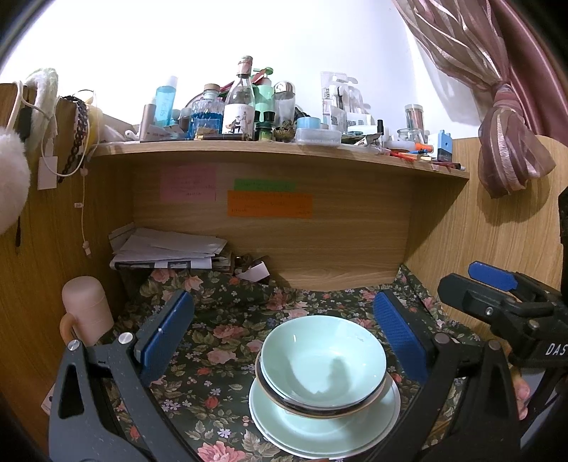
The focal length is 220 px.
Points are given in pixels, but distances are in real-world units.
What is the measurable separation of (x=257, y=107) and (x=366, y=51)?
43.2 centimetres

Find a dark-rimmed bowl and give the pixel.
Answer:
(312, 413)

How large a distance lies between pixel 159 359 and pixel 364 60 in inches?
29.36

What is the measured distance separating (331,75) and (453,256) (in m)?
0.52

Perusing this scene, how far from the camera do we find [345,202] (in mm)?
538

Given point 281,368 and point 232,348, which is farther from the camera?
point 232,348

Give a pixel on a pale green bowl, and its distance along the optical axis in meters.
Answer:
(323, 359), 0.252 meters

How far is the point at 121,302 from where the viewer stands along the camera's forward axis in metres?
0.36

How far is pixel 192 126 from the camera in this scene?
29.4 cm

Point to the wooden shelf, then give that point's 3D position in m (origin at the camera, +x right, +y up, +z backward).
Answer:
(284,151), at (0.002, 0.107, -0.288)

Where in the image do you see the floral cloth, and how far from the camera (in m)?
(227, 320), 0.413 m

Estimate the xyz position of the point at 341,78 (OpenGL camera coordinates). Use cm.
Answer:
(14.2, 36.3, -42.1)

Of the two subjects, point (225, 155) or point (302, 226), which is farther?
point (302, 226)

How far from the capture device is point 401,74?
0.49 meters

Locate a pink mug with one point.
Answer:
(85,309)

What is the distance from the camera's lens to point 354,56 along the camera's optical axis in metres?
0.47

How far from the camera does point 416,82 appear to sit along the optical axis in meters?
0.50

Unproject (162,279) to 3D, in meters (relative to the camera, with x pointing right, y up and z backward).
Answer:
(-0.226, -0.095, -0.357)

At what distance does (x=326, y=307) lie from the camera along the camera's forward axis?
0.50 m

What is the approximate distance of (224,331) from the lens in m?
0.37

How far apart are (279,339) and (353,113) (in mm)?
493

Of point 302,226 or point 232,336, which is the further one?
point 302,226
